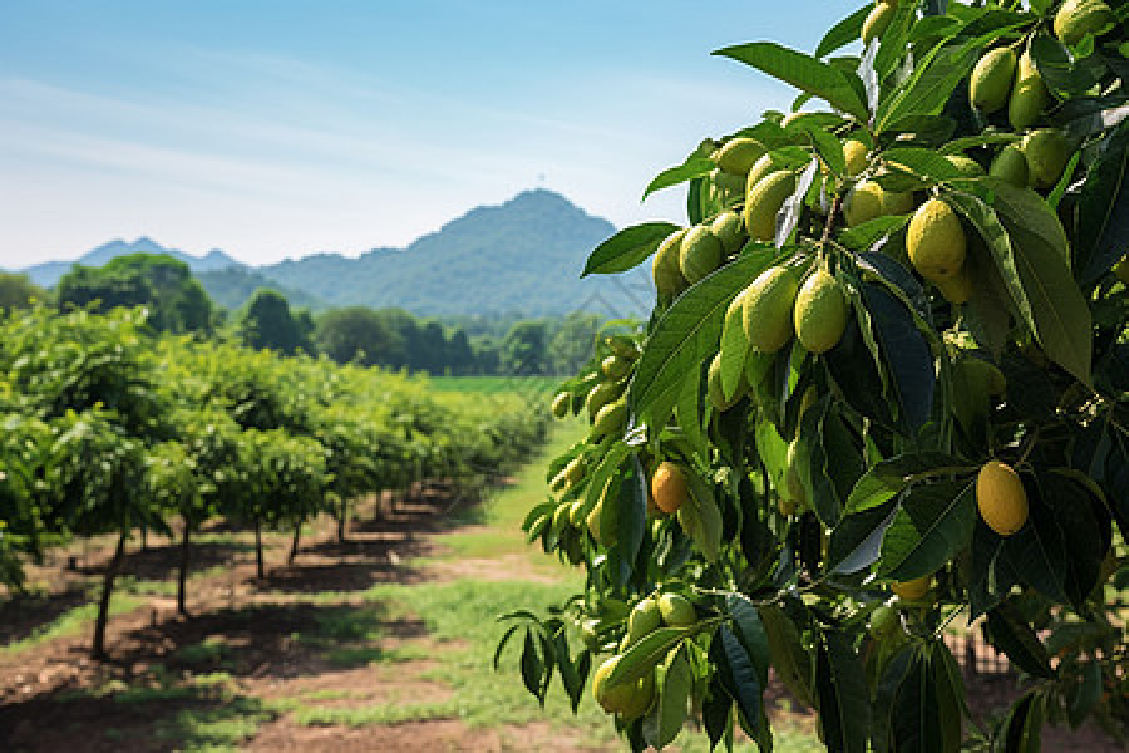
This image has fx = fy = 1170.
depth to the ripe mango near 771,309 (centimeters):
120.5
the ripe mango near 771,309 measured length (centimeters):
9.0
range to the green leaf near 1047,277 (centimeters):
119.6
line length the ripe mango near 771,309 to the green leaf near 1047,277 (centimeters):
28.3
